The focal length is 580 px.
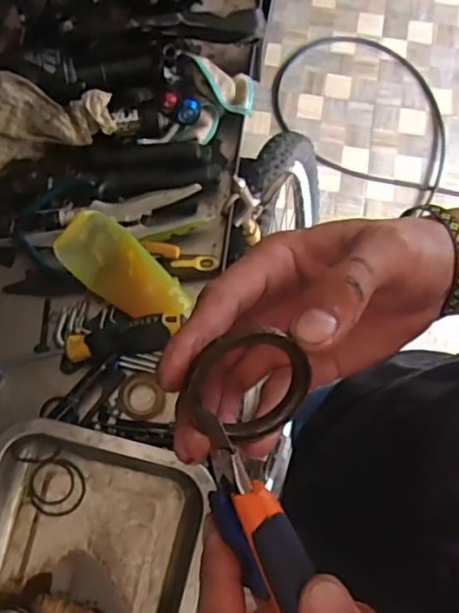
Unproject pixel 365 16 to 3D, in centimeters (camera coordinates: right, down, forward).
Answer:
(36.9, -79.4, 171.9)

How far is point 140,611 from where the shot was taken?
1.521 feet

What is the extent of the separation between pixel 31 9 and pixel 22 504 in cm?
48.4

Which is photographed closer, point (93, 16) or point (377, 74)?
point (93, 16)

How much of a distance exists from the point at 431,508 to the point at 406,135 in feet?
4.843

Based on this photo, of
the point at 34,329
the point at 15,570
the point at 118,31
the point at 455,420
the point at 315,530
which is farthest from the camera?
the point at 118,31

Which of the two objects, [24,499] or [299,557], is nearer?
[299,557]

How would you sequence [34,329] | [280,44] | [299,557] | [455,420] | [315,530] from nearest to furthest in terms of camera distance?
1. [299,557]
2. [455,420]
3. [315,530]
4. [34,329]
5. [280,44]

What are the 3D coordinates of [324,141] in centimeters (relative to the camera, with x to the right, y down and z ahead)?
(24.6, -43.2, 162.0)

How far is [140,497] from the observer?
0.483 metres

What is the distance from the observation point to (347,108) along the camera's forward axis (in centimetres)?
165.4

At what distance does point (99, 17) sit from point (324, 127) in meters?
1.140

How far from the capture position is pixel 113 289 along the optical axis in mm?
513

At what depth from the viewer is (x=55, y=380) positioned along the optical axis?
514mm

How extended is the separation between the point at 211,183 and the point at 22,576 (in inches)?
15.34

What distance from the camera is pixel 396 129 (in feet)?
5.437

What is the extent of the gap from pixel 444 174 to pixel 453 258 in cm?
146.3

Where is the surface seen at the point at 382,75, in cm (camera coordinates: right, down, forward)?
(40.7, -62.0, 167.9)

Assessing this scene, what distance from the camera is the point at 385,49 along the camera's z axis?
5.567 feet

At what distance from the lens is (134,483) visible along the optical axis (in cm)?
48.4

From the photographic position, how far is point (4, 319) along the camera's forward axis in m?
0.524

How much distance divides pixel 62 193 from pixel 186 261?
0.135m

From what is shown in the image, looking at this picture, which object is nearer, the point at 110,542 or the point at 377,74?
the point at 110,542
